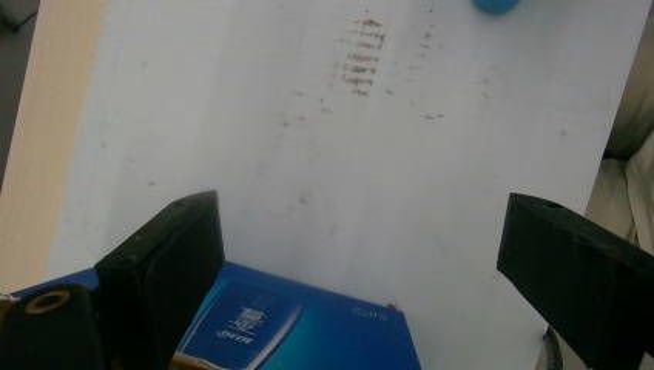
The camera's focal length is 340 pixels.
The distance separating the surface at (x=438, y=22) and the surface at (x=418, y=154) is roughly 12.6 cm.
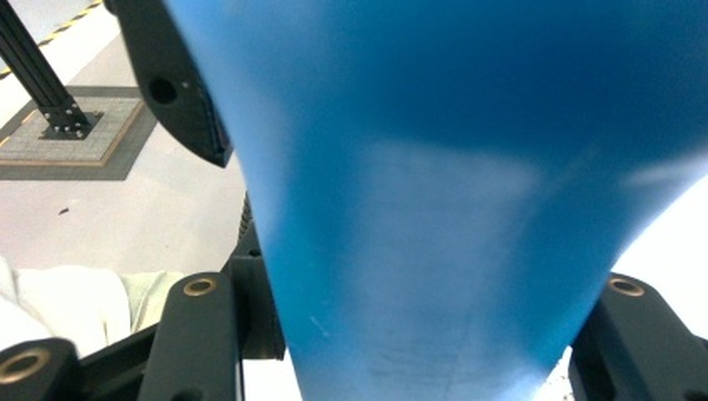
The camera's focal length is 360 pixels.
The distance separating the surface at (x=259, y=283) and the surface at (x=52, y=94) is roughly 164.5 cm.
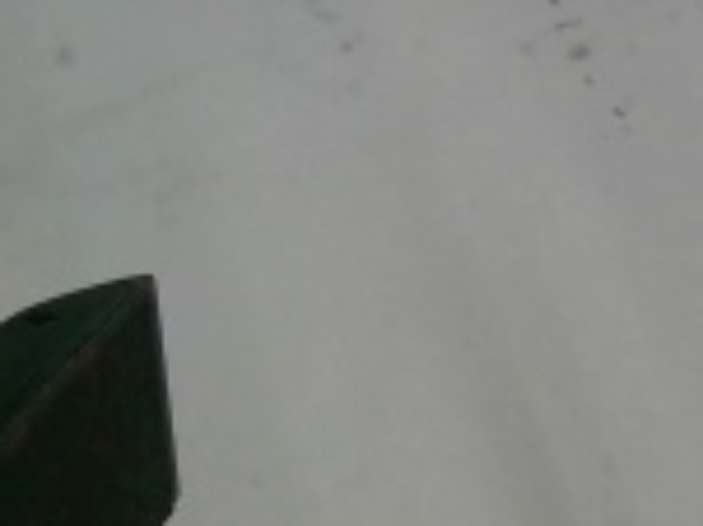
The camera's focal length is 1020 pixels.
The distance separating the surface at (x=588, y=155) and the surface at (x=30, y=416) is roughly 23.0 cm.
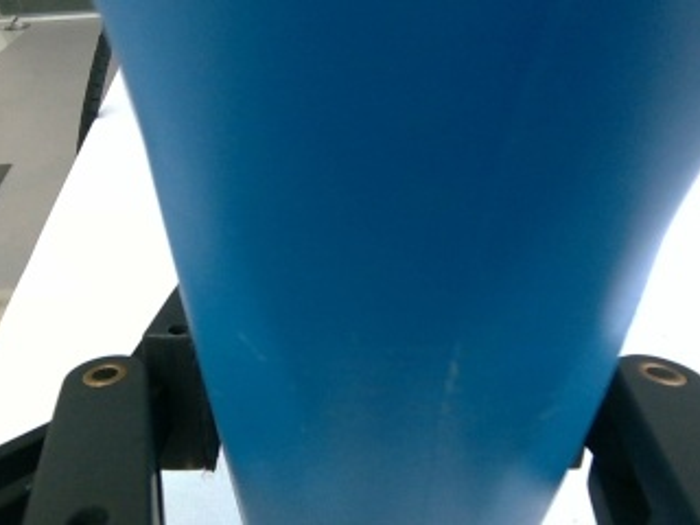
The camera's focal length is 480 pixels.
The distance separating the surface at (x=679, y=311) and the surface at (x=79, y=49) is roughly 301.2 cm.
